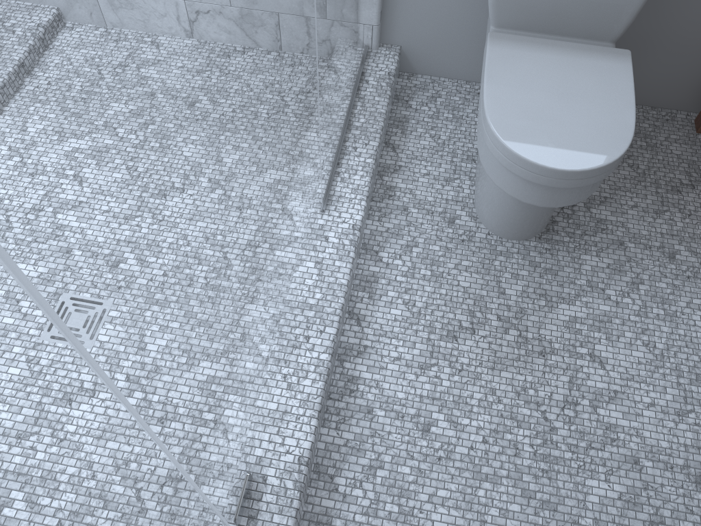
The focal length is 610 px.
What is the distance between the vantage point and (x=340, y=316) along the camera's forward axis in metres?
1.50

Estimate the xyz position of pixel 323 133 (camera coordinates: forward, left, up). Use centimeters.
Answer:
(233, 10, 50)

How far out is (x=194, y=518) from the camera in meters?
1.63

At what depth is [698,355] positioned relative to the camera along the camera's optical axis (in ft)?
5.15

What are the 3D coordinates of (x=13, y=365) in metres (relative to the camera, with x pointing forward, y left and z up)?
(2.08, 1.16, -0.35)

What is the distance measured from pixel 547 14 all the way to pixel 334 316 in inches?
37.9

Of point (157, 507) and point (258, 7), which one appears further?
point (258, 7)

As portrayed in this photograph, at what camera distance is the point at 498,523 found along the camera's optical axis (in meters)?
1.34

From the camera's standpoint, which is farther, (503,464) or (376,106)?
(376,106)

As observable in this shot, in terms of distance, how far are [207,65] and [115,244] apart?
0.74 meters

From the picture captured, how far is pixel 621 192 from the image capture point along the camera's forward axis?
1865mm

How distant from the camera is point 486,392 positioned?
1506 millimetres

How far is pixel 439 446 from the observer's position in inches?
56.3

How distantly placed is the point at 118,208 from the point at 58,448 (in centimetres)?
81

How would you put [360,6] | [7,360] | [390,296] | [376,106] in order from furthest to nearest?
1. [360,6]
2. [7,360]
3. [376,106]
4. [390,296]

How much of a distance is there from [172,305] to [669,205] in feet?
5.02

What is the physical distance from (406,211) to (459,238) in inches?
7.0

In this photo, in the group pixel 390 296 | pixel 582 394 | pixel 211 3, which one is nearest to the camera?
pixel 582 394

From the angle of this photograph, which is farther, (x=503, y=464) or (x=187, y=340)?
(x=187, y=340)

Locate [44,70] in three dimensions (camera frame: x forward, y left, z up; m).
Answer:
(2.49, 1.26, 0.79)

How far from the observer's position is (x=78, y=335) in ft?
6.64

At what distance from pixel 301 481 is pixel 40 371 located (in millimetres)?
1206

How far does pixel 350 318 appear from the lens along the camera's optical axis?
161cm
